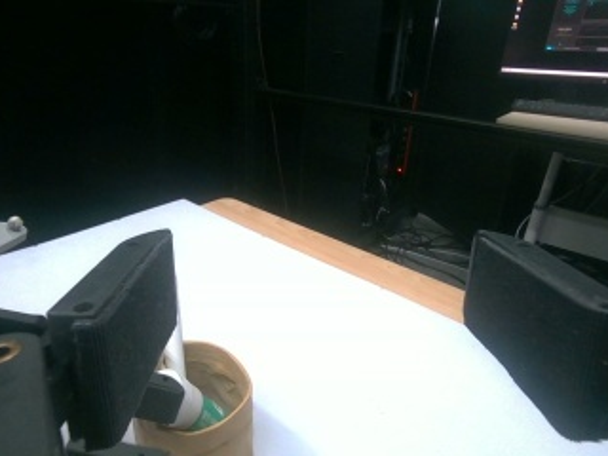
Tell me the distance from the camera to the surface at x=396, y=120. In millimetres, please.
Approximately 1225 millimetres.
distance from camera to the surface at x=409, y=339, in millimetres?
It's 424 millimetres away.
For the surface at x=394, y=276 and the surface at x=477, y=352, which is farther from the camera?
The farther one is the surface at x=394, y=276.
depth from camera for the surface at x=531, y=436
In millimetres, please.
330 millimetres, roughly.
What's the camera depth reading for the surface at x=23, y=65, in millimetres?
Estimated at 1042 millimetres.
I need to know: is the surface at x=405, y=436 over 100 millimetres from the camera? Return a boolean.
True
